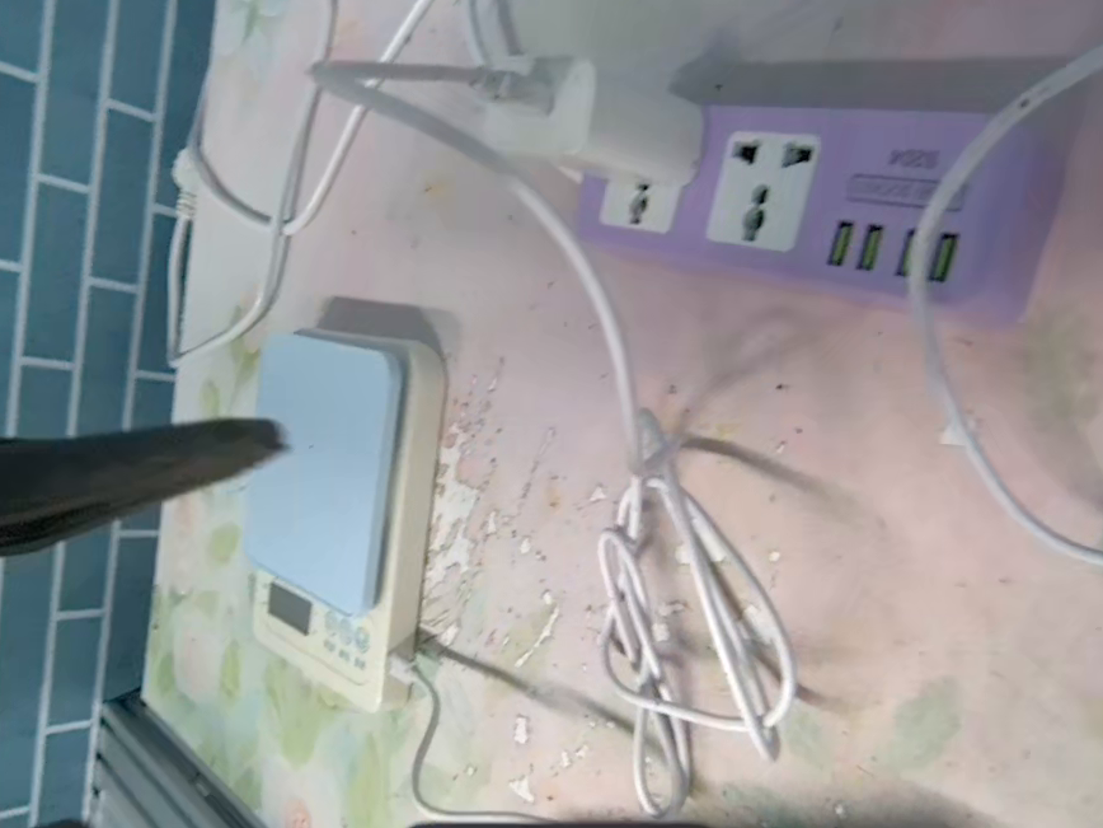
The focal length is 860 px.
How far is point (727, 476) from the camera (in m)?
0.319
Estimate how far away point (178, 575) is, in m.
0.641
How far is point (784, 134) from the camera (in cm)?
27.5
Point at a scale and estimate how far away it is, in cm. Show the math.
Location: (338, 494)
Edge pixels: (316, 680), (358, 334)
Size in pixels = √((358 - 316)² + (680 - 334)²) = 349 px
Physical size ≈ 17.9 cm
Depth = focal length · physical size / size in pixels = 860 · 17.9 / 349 = 44.1 cm
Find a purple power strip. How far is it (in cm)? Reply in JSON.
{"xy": [881, 154], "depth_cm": 25.2}
